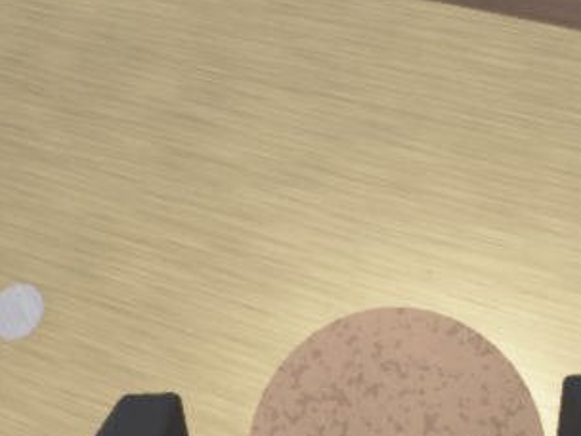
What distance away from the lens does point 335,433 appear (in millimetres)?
209

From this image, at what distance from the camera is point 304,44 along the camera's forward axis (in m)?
0.268

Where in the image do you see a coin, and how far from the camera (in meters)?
(18, 312), 0.256 meters

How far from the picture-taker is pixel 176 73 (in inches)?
10.96

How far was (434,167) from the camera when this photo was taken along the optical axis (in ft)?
0.773

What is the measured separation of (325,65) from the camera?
262 mm
